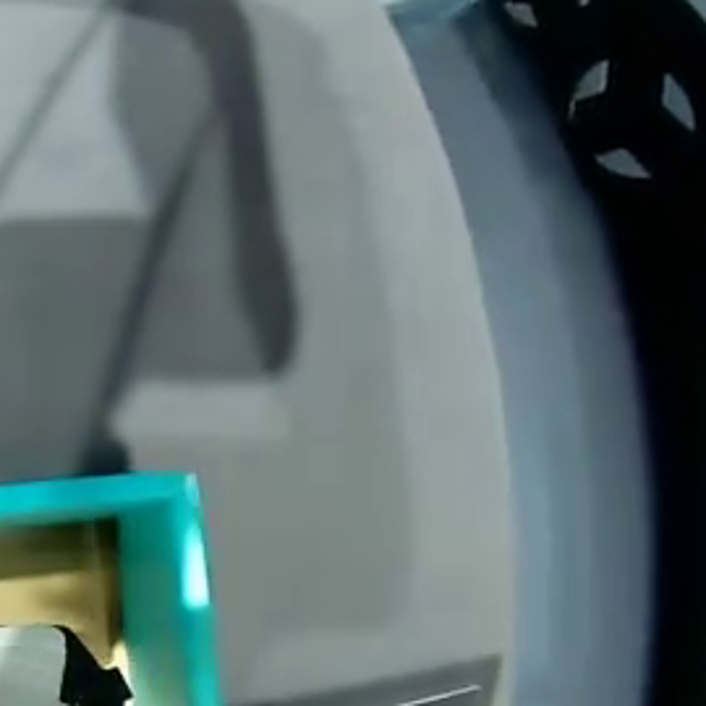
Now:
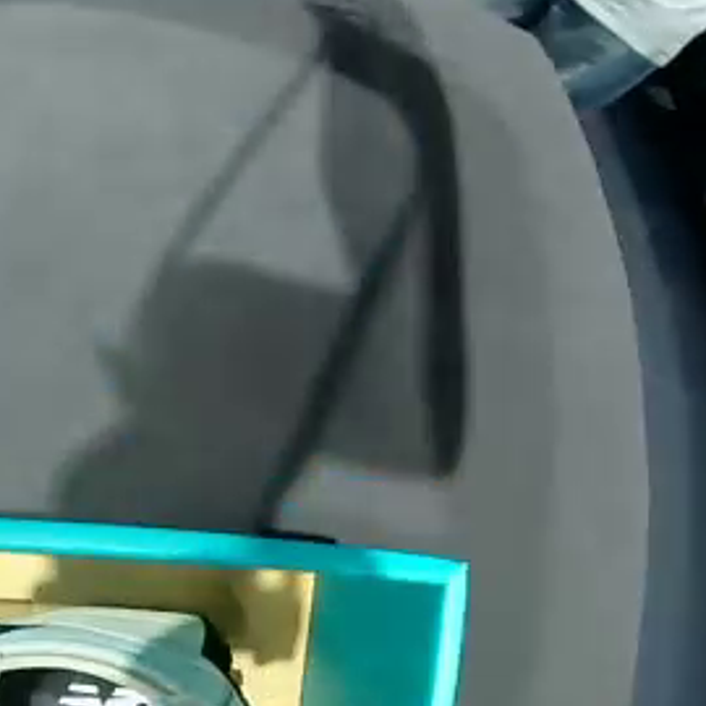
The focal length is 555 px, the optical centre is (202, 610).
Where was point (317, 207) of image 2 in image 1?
[113, 145]
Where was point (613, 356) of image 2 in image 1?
[459, 240]
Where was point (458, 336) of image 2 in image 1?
[275, 241]
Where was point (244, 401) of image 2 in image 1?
[49, 346]
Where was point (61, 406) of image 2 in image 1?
out of view
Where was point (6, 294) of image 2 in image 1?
out of view
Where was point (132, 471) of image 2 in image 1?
out of view
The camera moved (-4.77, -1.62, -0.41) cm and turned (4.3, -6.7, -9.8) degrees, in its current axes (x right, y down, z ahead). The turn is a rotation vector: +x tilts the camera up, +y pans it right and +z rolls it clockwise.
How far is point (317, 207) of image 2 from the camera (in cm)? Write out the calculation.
Same point in image 1: (113, 145)
Lens distortion: too large to triangulate
Depth ≈ 26.8 cm
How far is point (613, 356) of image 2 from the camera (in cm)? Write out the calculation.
Same point in image 1: (459, 240)
Lens distortion: too large to triangulate
Depth ≈ 30.0 cm
